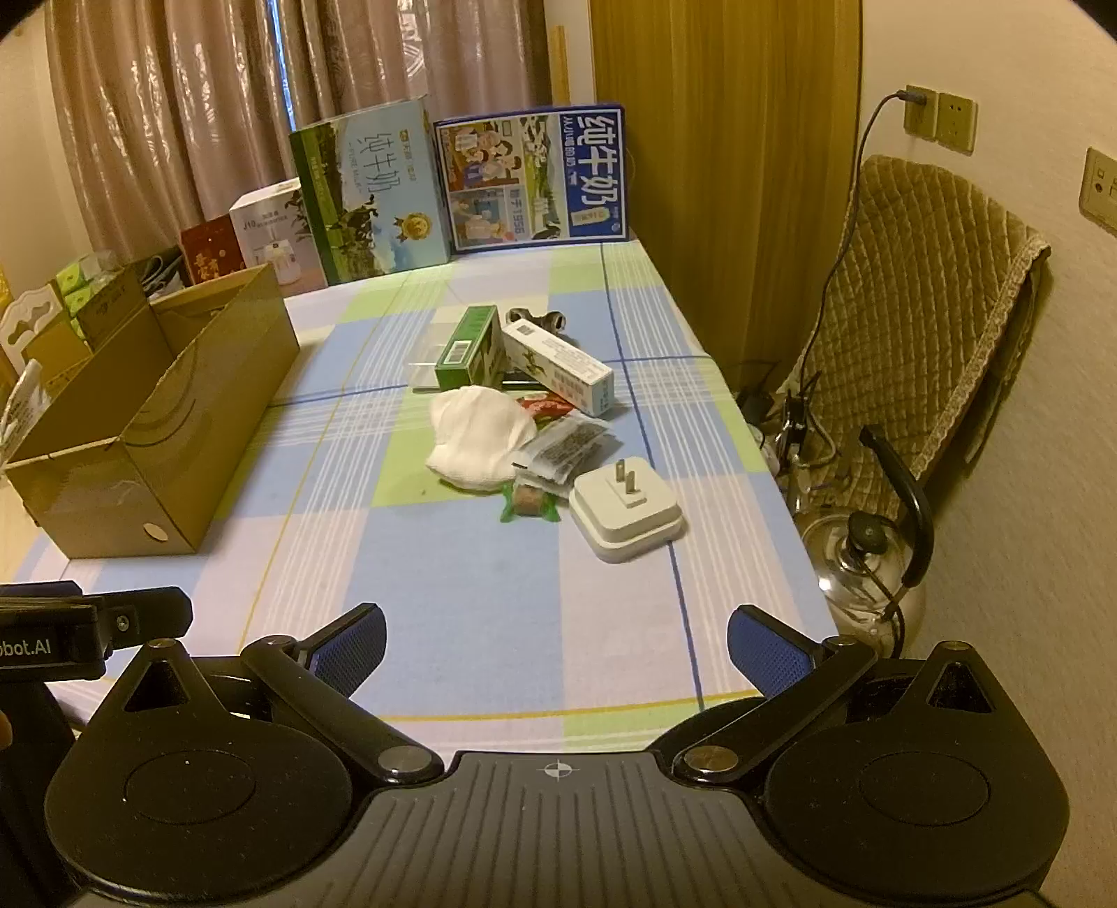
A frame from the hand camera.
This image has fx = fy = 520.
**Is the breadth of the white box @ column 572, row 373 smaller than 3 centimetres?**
no

